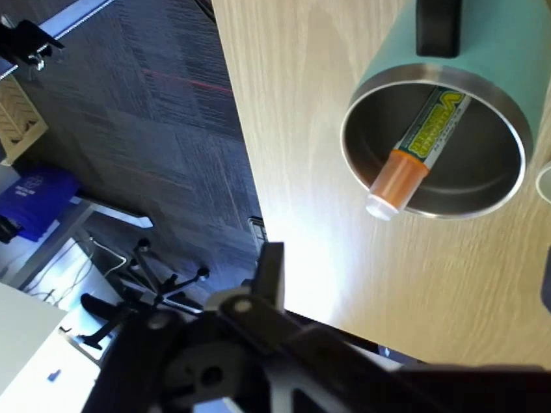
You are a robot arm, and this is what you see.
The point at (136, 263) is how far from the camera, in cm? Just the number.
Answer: 297.3
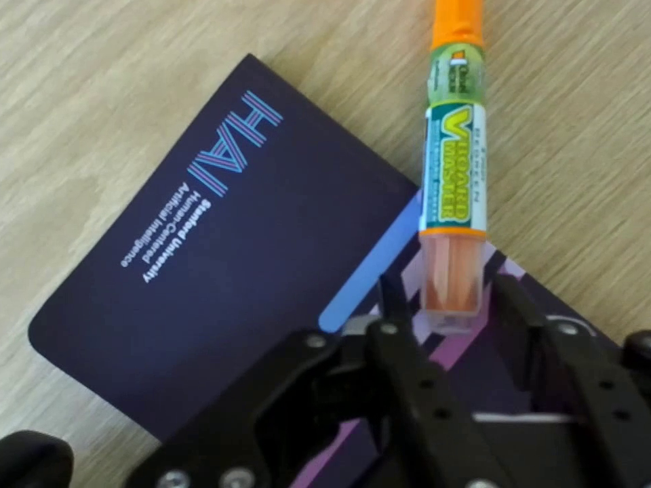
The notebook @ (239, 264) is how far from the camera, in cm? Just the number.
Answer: 18.2
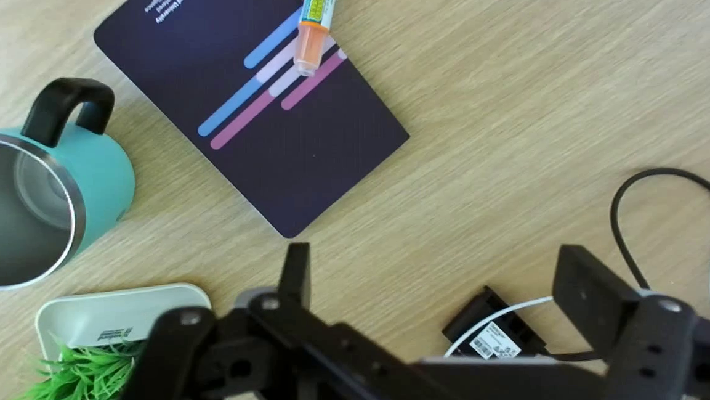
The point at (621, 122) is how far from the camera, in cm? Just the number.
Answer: 39.7
